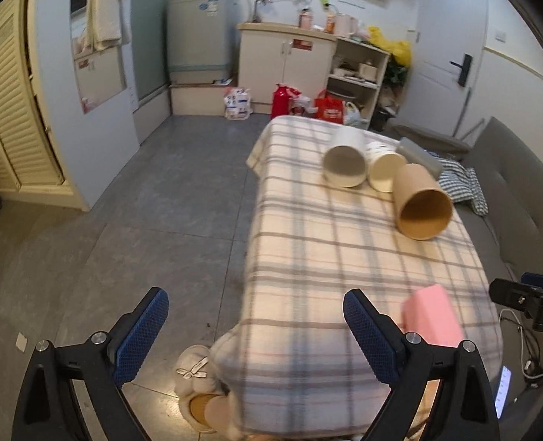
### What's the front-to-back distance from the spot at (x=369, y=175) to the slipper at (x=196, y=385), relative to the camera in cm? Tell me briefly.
5.4 cm farther.

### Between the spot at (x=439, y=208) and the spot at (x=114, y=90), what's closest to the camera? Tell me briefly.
The spot at (x=439, y=208), I think.

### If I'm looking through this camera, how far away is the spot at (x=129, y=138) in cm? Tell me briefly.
Approximately 113.2 cm.

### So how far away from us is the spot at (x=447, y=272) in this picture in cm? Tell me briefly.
Close to 25.1 cm.

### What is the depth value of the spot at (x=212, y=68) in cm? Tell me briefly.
141.2 cm or so.

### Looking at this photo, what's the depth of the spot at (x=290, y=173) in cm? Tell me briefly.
34.3 cm from the camera.

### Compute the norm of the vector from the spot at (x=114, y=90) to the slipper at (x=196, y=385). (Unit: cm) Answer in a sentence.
The distance is about 136.4 cm.

